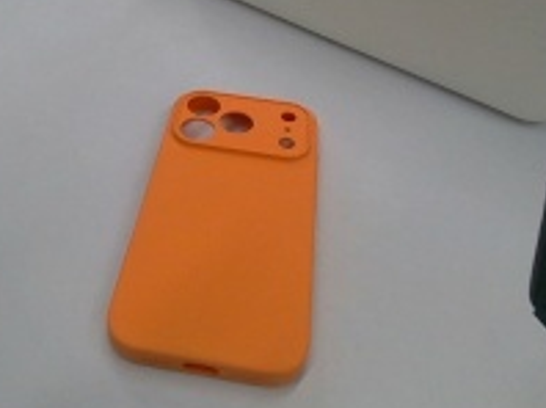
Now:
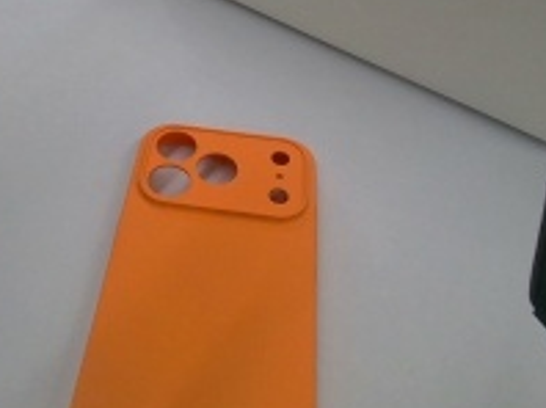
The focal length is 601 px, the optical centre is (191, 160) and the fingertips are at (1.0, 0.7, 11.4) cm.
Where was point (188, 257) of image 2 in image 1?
[212, 183]
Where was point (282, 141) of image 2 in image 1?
[290, 105]
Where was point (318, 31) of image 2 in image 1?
[324, 28]
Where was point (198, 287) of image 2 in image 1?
[220, 204]
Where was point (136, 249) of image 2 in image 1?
[170, 176]
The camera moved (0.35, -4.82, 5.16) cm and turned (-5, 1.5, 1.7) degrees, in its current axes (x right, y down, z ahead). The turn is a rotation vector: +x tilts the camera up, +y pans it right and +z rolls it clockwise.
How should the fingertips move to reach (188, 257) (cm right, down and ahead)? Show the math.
Same point in image 1: (212, 183)
Lens distortion: small
Without the rotation = (212, 183) rotated by (5, -1.5, -1.7) degrees = (196, 130)
Shift in y = 130 - 257 = -127 px
Pixels from centre = 130 - 160 = -30 px
Depth = (focal length * move down - pixels from centre * move ahead) / shift = (601 * (-4.82) - (-30) * 5.16) / (-127) = (-2896.82 - (-154.8)) / (-127) = -2742.02 / (-127) = 21.6 cm
Right of the camera = (x - centre x) * depth / focal length = (188 - 191) * 21.6 / 601 = -0.1 cm
Down from the camera = (y - centre y) * depth / focal length = (257 - 160) * 21.6 / 601 = 3.5 cm
Offset = (right, down, depth) - fingertips = (-0.1, 3.5, 21.6) - (1.0, 0.7, 11.4) = (-1.1, 2.8, 10.2) cm
Between the fingers? no
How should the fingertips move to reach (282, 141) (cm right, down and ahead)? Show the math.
Same point in image 1: (290, 105)
Lens distortion: small
Without the rotation = (290, 105) rotated by (5, -1.5, -1.7) degrees = (273, 49)
Shift in y = 49 - 141 = -92 px
Pixels from centre = 49 - 160 = -111 px
Depth = (focal length * move down - pixels from centre * move ahead) / shift = (601 * (-4.82) - (-111) * 5.16) / (-92) = (-2896.82 - (-572.76)) / (-92) = -2324.06 / (-92) = 25.3 cm
Right of the camera = (x - centre x) * depth / focal length = (282 - 191) * 25.3 / 601 = 3.8 cm
Down from the camera = (y - centre y) * depth / focal length = (141 - 160) * 25.3 / 601 = -0.8 cm
Offset = (right, down, depth) - fingertips = (3.8, -0.8, 25.3) - (1.0, 0.7, 11.4) = (2.8, -1.5, 13.9) cm
Between the fingers? no
